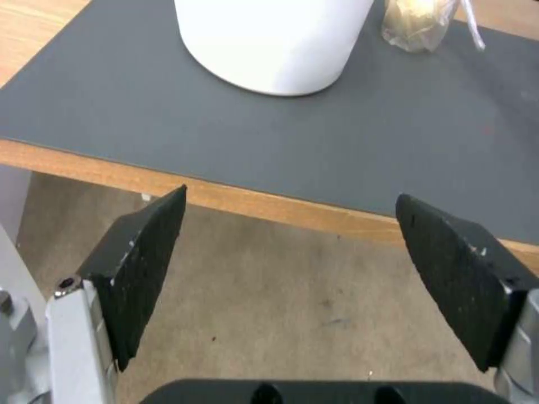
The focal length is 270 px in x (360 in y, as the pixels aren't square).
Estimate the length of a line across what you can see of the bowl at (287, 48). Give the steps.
True size ≈ 16.2 cm
Edge pixels: (186, 48), (352, 48)
Size in pixels = 352 - 186 = 166 px
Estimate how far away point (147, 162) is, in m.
0.194
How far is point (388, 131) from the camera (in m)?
0.266
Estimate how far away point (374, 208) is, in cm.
21.0
